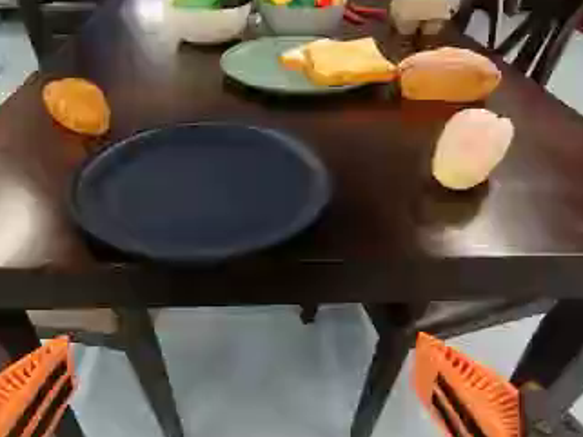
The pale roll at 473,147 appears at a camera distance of 44 centimeters.
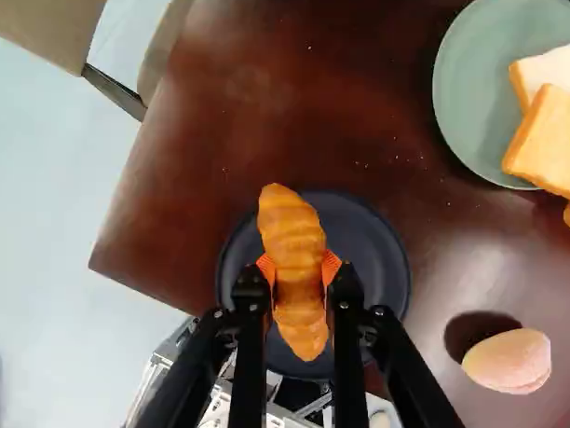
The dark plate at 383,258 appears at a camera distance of 28 centimeters.
